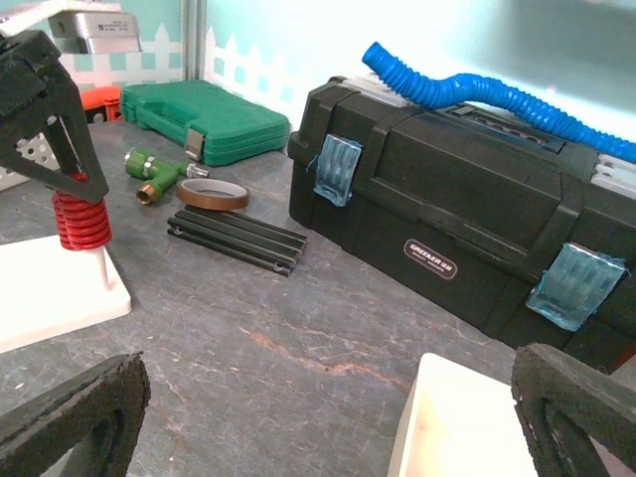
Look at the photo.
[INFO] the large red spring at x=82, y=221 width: 37mm.
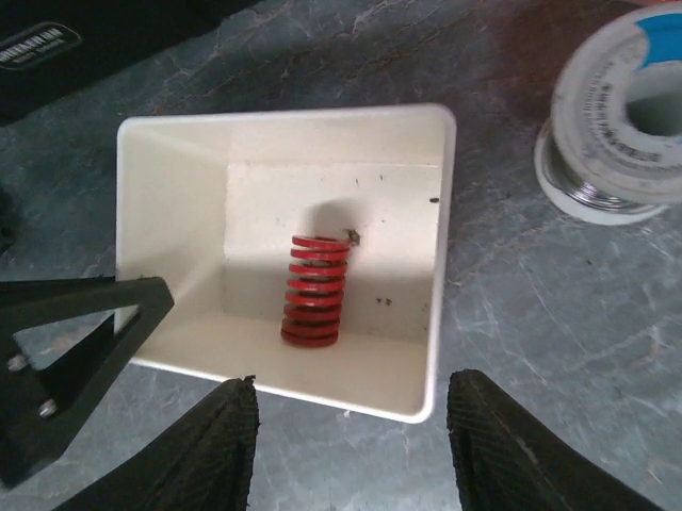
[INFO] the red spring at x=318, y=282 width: 27mm.
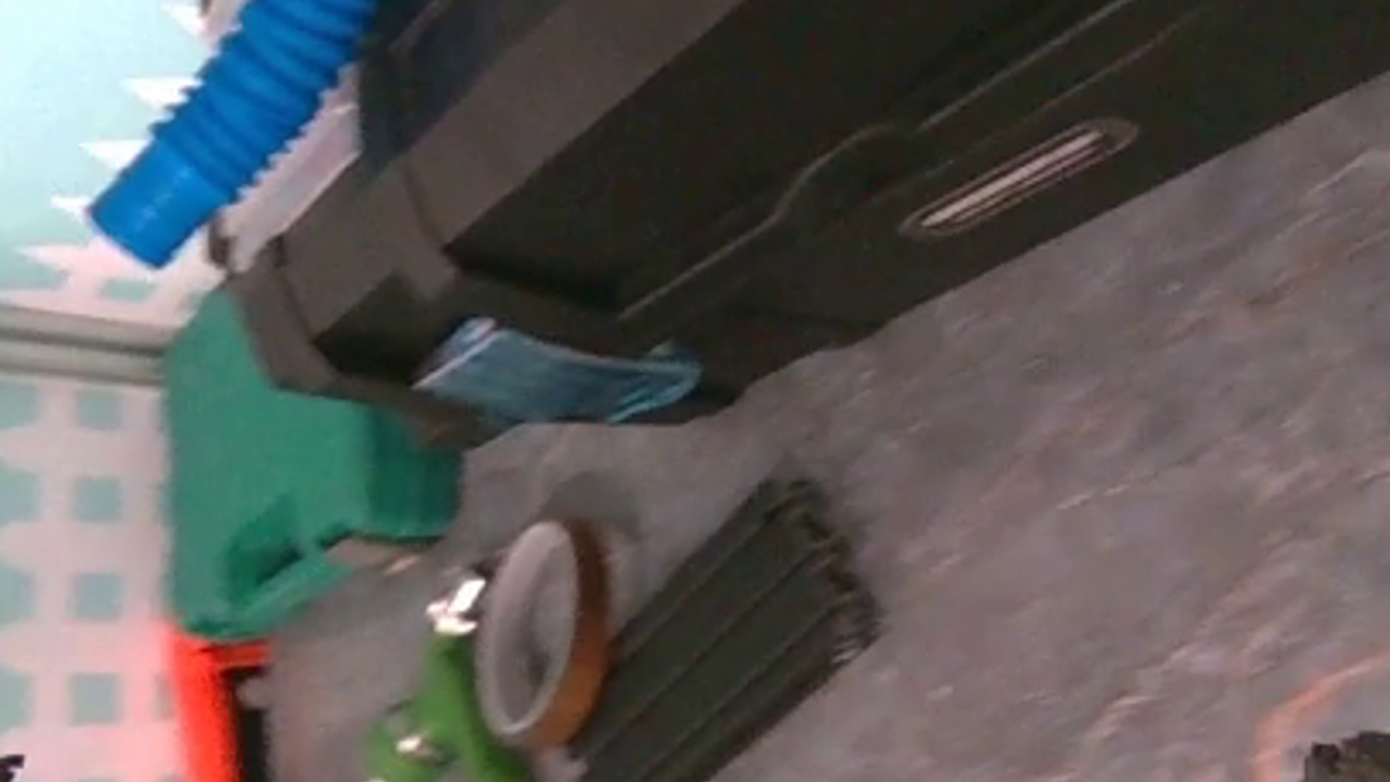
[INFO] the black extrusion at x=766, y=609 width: 61mm.
